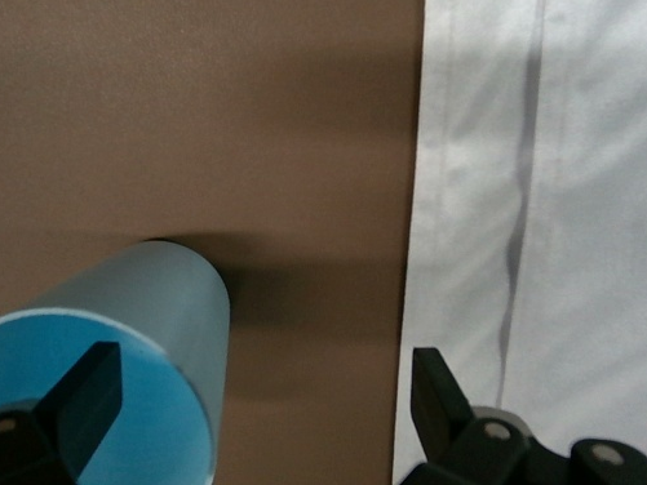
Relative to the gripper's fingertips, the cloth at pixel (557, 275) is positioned 0.114 m to the right, 0.021 m up and 0.038 m forward.
